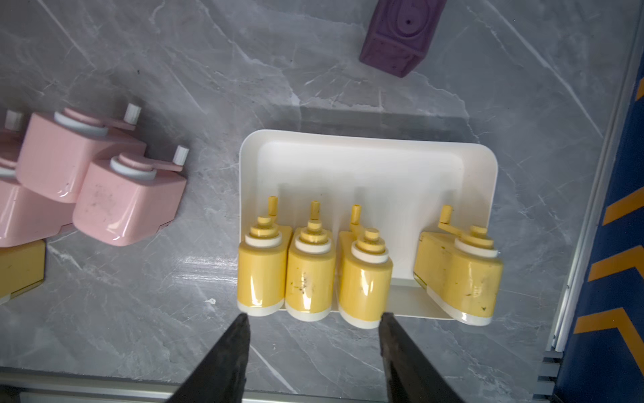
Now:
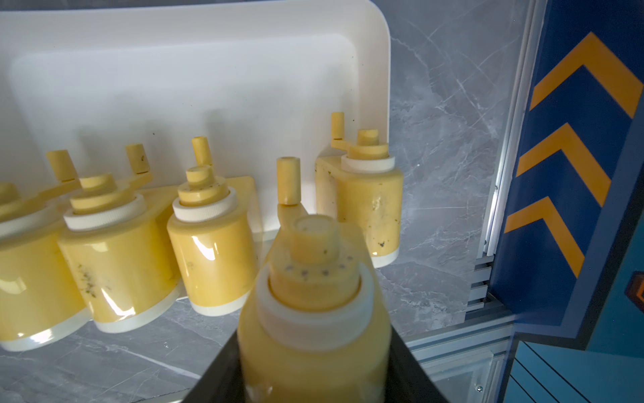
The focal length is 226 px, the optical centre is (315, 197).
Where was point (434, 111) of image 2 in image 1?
[517, 214]
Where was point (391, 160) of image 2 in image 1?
[495, 252]
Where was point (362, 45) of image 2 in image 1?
[470, 164]
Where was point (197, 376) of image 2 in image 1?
[285, 382]
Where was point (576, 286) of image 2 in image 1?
out of view
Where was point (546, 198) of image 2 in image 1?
[621, 309]
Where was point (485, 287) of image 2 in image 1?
[552, 384]
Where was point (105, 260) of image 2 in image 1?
[316, 273]
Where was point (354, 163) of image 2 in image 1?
[466, 247]
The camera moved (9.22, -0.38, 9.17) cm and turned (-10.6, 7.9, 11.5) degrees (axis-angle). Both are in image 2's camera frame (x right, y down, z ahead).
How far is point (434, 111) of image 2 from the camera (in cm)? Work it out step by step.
Match in image 1: (517, 214)
Lens distortion: small, but non-square pixels can throw off triangulation
Depth by eye ≈ 22.0 cm
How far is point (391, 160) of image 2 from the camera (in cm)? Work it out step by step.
Match in image 1: (495, 252)
Lens distortion: small
With the camera's turn undone = (495, 252) rotated by (10.6, -7.9, -11.5) degrees = (450, 176)
Disparity in x = 450 − 391 = 59 px
Pixels from centre = 450 − 315 = 135 px
Depth = (focal length × move right − pixels from centre × move ahead) ÷ disparity = (226 × 9.22 − 135 × 9.17) ÷ 59 = (2083.72 − 1237.95) ÷ 59 = 845.77 ÷ 59 = 14.3 cm
